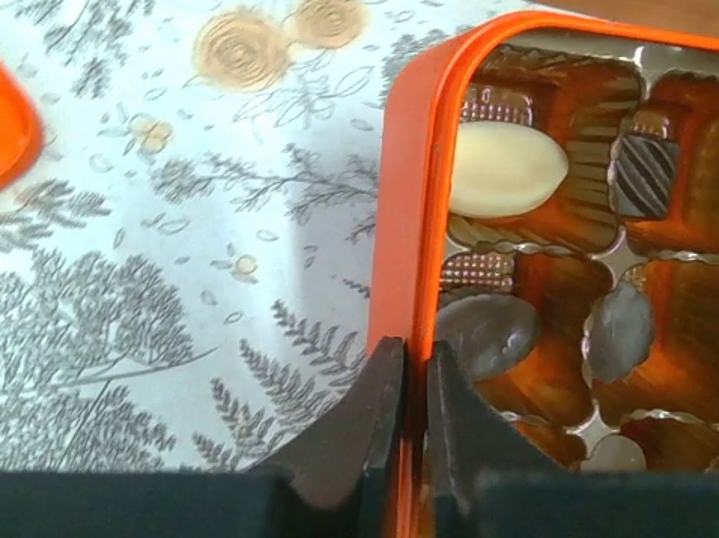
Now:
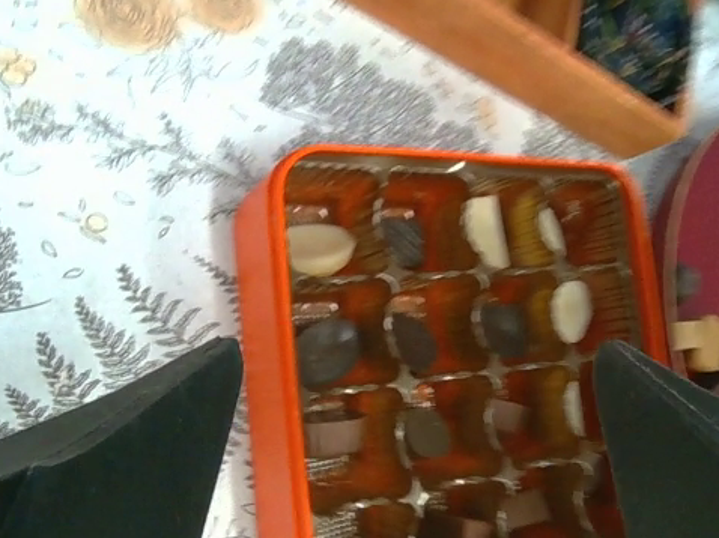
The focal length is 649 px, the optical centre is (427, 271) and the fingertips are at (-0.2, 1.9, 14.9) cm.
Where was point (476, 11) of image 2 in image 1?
out of view
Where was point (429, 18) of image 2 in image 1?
out of view
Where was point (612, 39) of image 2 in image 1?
out of view
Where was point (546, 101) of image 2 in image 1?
[704, 25]
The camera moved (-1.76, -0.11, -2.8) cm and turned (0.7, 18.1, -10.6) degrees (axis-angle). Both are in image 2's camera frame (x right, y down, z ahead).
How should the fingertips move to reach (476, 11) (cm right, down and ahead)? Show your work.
Match in image 1: out of view, so can't triangulate
Depth ≈ 30.3 cm
Right of the camera = (x − centre x) × depth ÷ focal length = (476 − 427) × 30.3 ÷ 649 = 2.3 cm
Down from the camera = (y − centre y) × depth ÷ focal length = (11 − 271) × 30.3 ÷ 649 = -12.1 cm
Offset = (right, down, depth) − fingertips = (2.3, -12.1, 30.3) − (-0.2, 1.9, 14.9) = (2.5, -14.0, 15.4) cm
If I closed now, would that point be between the fingertips? no
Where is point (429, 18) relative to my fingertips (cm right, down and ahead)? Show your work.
Match in image 1: out of view, so can't triangulate
Depth ≈ 31.7 cm
Right of the camera = (x − centre x) × depth ÷ focal length = (429 − 427) × 31.7 ÷ 649 = 0.1 cm
Down from the camera = (y − centre y) × depth ÷ focal length = (18 − 271) × 31.7 ÷ 649 = -12.4 cm
Offset = (right, down, depth) − fingertips = (0.1, -12.4, 31.7) − (-0.2, 1.9, 14.9) = (0.3, -14.3, 16.8) cm
If I closed now, would that point be between the fingertips? no
